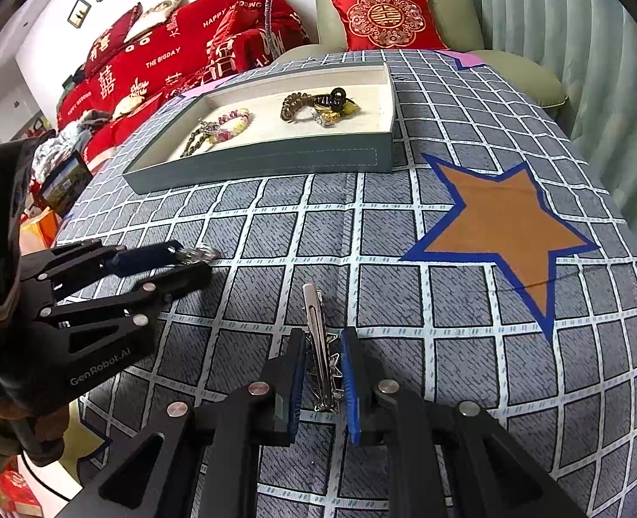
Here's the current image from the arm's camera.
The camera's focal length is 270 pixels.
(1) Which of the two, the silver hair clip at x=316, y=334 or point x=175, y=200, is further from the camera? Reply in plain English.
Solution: Given the silver hair clip at x=316, y=334 and point x=175, y=200, the farther one from the lens is point x=175, y=200.
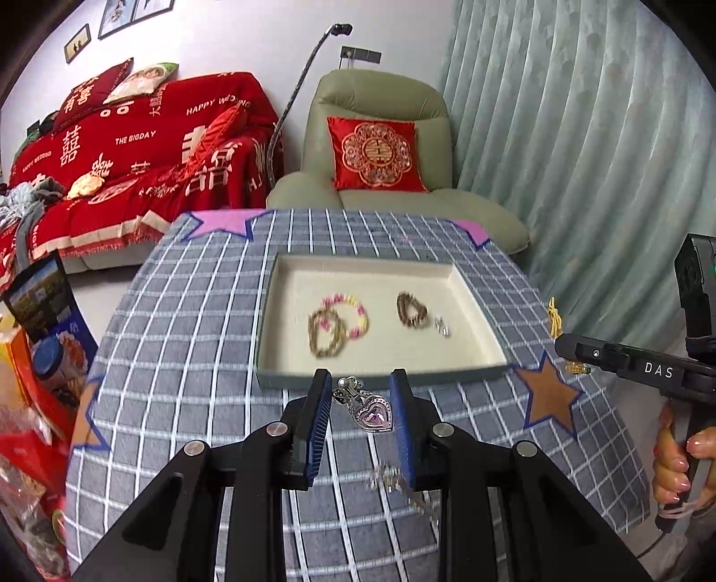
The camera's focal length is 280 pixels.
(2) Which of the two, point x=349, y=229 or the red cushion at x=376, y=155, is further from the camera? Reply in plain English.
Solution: Given point x=349, y=229 and the red cushion at x=376, y=155, the farther one from the lens is the red cushion at x=376, y=155.
